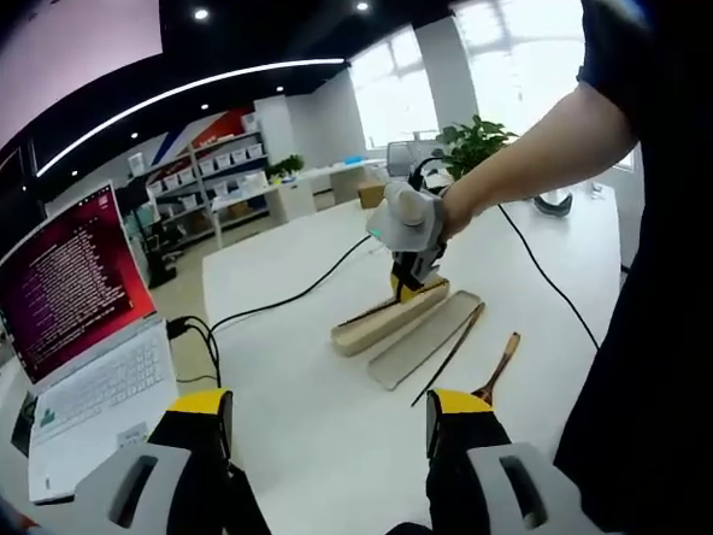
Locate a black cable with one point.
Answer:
(289,300)

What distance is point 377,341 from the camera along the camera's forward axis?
385 millimetres

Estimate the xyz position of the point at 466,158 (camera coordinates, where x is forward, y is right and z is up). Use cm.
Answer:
(97.1, 49.0, 47.8)

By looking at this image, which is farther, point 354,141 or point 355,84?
point 354,141

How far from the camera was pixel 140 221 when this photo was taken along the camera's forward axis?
2734 millimetres

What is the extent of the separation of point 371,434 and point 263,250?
755 millimetres

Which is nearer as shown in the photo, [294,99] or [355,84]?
[355,84]

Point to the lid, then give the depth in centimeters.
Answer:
(425, 341), 36.5 centimeters

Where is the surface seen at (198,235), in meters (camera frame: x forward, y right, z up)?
(4.539, -3.283, 0.694)

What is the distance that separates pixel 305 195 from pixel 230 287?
2.513 meters

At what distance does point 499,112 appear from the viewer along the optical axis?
2.029m

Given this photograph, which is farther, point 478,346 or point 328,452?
point 478,346

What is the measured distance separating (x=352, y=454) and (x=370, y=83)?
4692 mm

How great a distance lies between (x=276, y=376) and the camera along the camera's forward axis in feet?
1.145

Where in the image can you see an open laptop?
[76, 310]

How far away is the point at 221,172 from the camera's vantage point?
4.542 meters

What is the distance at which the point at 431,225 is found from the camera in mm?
271

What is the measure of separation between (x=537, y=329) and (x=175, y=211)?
19.192 ft

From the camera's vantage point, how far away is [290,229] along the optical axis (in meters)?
1.021

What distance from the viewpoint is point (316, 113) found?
522.7cm

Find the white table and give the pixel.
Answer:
(311,394)
